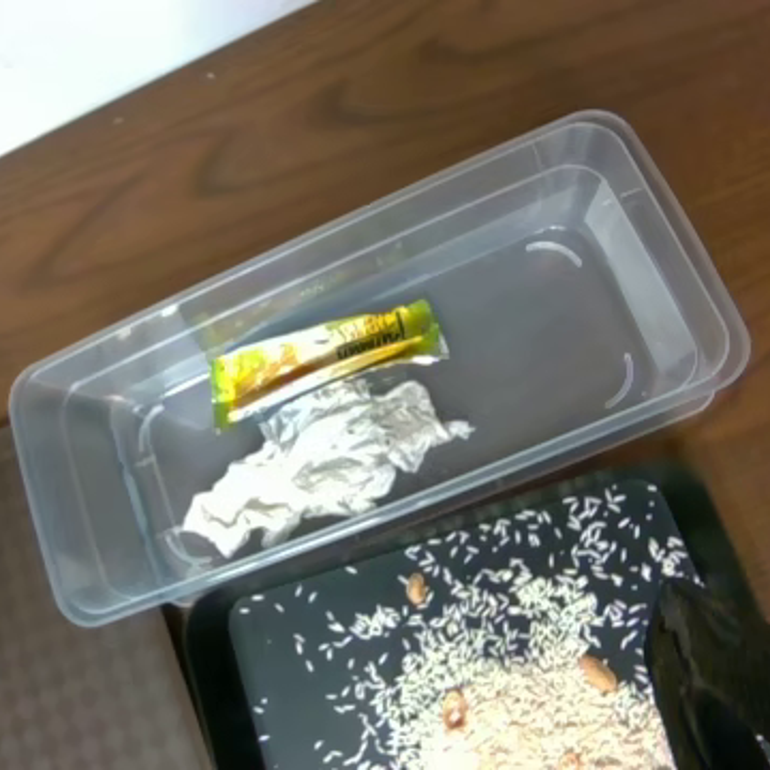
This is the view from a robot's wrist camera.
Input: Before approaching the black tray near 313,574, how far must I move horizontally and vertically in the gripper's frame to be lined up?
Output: Right 0.008 meters and down 0.193 meters.
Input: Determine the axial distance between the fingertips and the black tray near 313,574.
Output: Roughly 0.243 meters.
